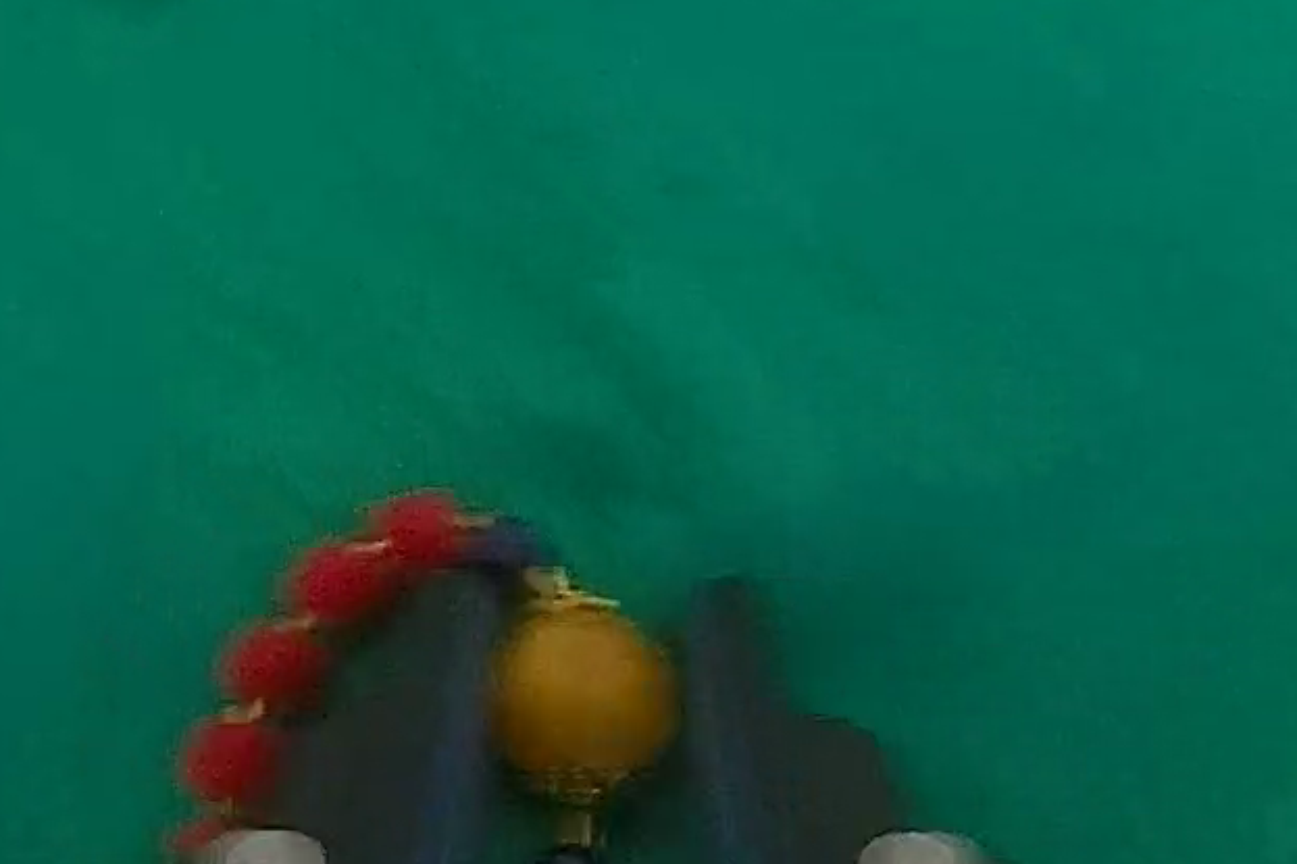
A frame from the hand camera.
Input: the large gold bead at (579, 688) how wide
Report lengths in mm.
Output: Roughly 17 millimeters.
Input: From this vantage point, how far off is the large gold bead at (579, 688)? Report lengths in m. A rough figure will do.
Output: 0.11 meters or so.
